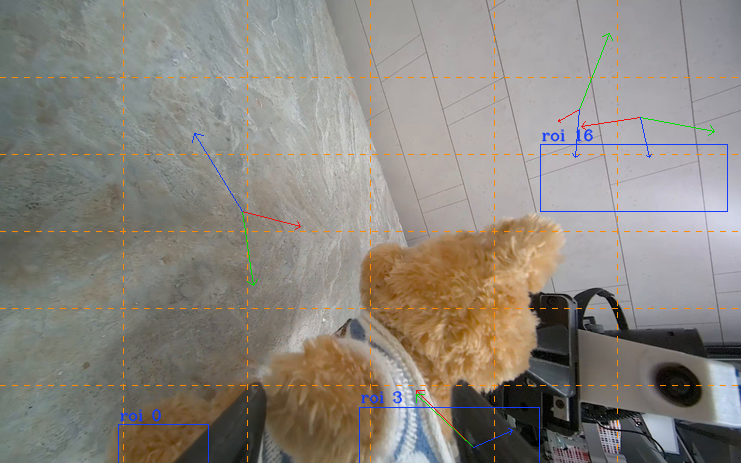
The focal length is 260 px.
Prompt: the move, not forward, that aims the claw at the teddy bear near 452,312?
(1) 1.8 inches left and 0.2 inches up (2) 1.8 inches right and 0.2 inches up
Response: (2) 1.8 inches right and 0.2 inches up

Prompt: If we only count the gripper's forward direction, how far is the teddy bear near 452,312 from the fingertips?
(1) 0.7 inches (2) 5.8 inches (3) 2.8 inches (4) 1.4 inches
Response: (4) 1.4 inches

